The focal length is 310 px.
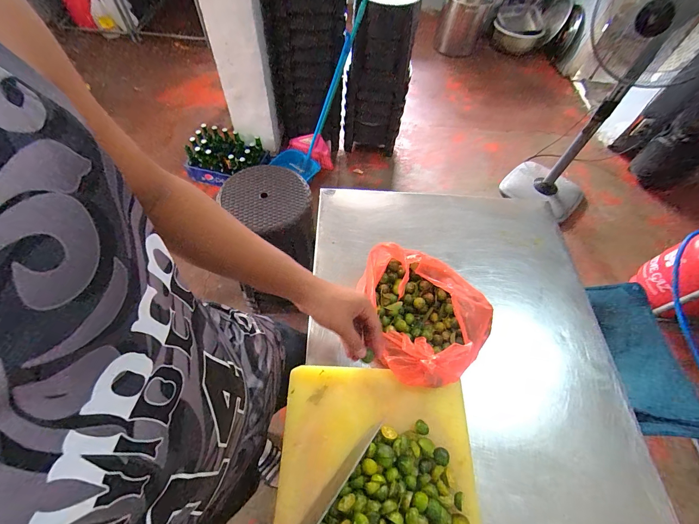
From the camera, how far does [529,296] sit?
665 mm

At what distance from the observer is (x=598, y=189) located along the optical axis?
1.761 meters

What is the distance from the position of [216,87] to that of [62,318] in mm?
2587

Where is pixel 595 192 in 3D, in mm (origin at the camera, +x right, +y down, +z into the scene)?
(1380, -389, 1765)

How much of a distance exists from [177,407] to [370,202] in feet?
2.121

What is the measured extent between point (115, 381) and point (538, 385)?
2.162ft

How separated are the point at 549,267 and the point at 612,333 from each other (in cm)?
64.7

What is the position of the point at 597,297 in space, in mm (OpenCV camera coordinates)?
(892, 126, 1133)

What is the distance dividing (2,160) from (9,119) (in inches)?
0.93

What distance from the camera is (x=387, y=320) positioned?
60.9 cm

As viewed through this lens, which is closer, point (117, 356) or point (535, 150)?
point (117, 356)

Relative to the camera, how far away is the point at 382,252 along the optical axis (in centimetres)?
63.7

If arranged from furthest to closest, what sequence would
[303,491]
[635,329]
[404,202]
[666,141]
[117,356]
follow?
[666,141], [635,329], [404,202], [303,491], [117,356]

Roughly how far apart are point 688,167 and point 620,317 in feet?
3.964

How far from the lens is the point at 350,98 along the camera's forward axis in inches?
72.97

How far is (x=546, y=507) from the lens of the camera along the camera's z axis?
1.644 feet

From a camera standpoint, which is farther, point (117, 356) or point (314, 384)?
point (314, 384)

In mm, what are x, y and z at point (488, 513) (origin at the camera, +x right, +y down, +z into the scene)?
(211, 383, 478)

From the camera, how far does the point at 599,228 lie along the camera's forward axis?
5.614ft

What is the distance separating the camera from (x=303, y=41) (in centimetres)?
154.0

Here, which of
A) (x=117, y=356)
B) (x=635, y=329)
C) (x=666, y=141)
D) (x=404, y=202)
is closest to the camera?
(x=117, y=356)

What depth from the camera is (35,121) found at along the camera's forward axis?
15.6cm

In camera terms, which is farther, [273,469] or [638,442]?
[273,469]
